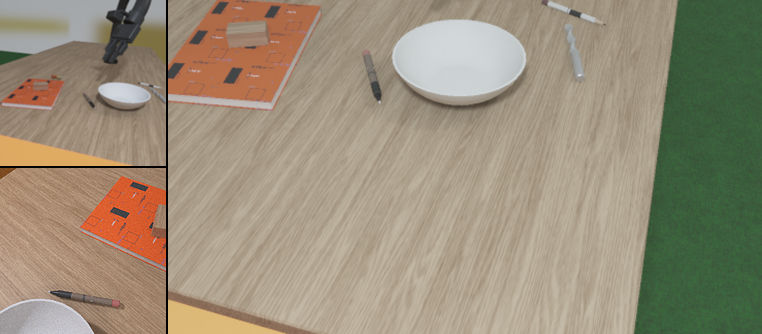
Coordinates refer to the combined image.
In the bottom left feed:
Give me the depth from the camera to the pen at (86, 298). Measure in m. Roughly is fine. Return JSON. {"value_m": 0.25}
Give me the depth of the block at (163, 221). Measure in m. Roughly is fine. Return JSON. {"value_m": 0.28}
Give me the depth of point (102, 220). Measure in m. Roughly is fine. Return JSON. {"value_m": 0.33}
